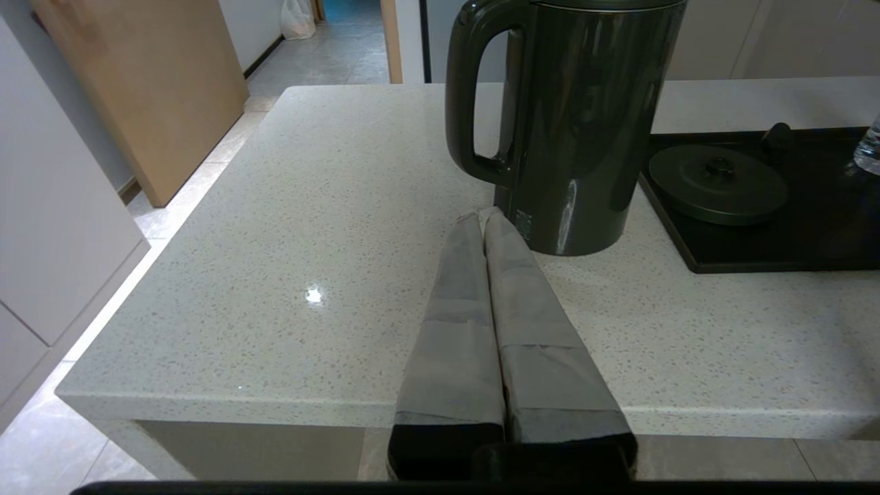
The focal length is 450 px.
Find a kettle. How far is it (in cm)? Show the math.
Pixel: (578, 124)
Edge pixels: (445, 128), (651, 128)
Size in pixels = 651 − 445 = 206 px
Real size ≈ 17.2 cm
Distance = focal length × real size / size in pixels = 450 × 17.2 / 206 = 37.6 cm
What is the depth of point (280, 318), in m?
0.41
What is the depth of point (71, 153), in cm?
161.5
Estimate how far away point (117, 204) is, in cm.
183.6
